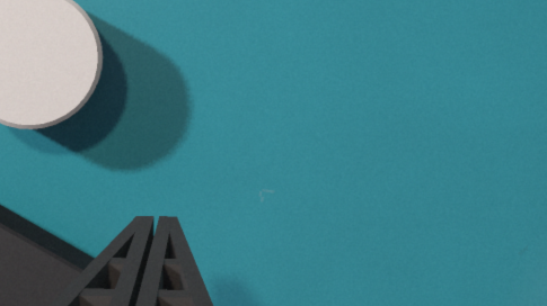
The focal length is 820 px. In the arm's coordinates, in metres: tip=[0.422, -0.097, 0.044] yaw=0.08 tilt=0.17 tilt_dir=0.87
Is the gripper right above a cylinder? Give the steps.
Cylinder: pixel (29, 57)
Spot straight below the gripper: (142, 178)
Gap right in the picture ≈ -0.029 m
Gap up in the picture ≈ 0.033 m
Picture right, in the arm's axes = (cos(yaw), sin(yaw)) = (cos(0.08), sin(0.08)) = (0.997, 0.080)
Picture up, in the arm's axes = (-sin(yaw), cos(yaw)) = (-0.080, 0.997)
Move = gap right * picture right + gap up * picture up = -0.029 * (0.997, 0.080) + 0.033 * (-0.080, 0.997) = (-0.032, 0.031) m
Target = tip + move = (0.422, -0.097) + (-0.032, 0.031) = (0.390, -0.066) m
Distance to move = sqrt((-0.032)^2 + 0.031^2) = 0.045 m
Lined up (within 0.02 m)? 0.045 >= 0.02, so no
